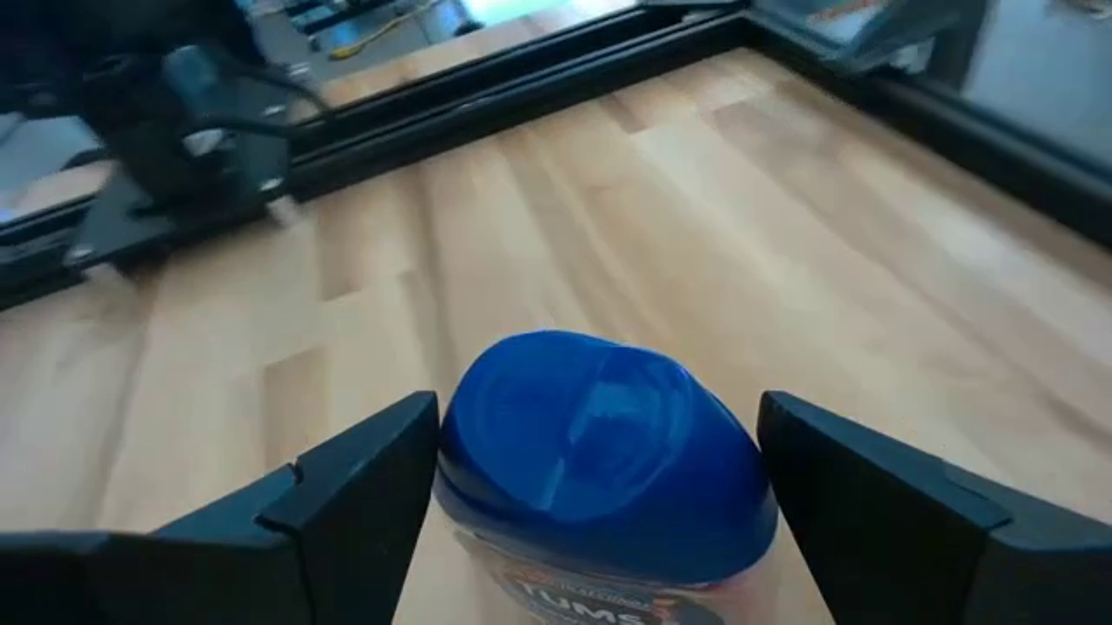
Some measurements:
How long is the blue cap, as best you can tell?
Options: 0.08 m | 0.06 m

0.06 m

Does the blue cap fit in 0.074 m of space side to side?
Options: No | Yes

Yes

